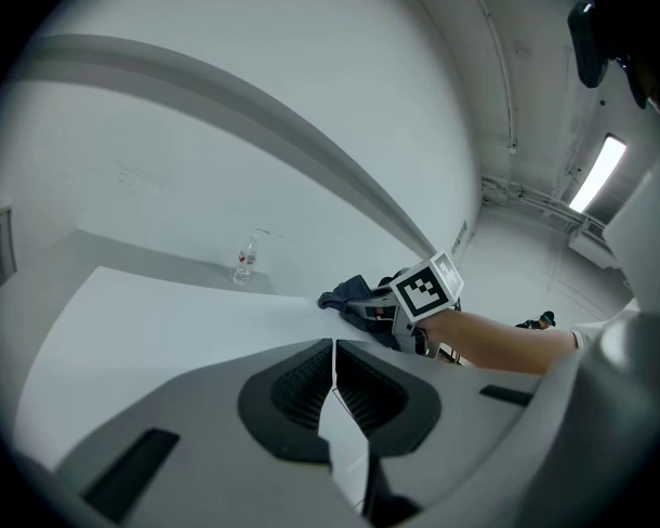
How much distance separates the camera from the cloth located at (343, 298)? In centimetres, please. Its depth is about 30.8cm.
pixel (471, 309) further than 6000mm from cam No.
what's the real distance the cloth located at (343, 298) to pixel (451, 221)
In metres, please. That's roughly 2.235m.
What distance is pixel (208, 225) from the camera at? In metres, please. About 0.621m.
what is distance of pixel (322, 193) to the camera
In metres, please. 0.861m or so.
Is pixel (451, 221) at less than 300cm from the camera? Yes.
